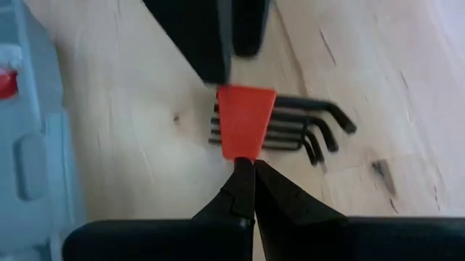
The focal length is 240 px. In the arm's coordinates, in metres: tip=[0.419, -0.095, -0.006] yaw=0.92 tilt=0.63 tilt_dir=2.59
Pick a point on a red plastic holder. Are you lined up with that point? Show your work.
Red plastic holder: at (245, 102)
Spot straight below the gripper: (254, 171)
Error right in the picture ≈ -0.003 m
Error up in the picture ≈ 0.033 m
Picture right, in the arm's axes = (cos(yaw), sin(yaw)) = (cos(0.92), sin(0.92)) = (0.606, 0.796)
Picture up, in the arm's axes = (-sin(yaw), cos(yaw)) = (-0.796, 0.606)
Move = error right × picture right + error up × picture up = -0.003 × (0.606, 0.796) + 0.033 × (-0.796, 0.606) = (-0.028, 0.018) m
Goal = tip + move = (0.419, -0.095) + (-0.028, 0.018) = (0.391, -0.077) m
Distance to move = √((-0.028)² + 0.018²) = 0.033 m
Lined up (within 0.02 m)? 0.033 ≥ 0.02, so no
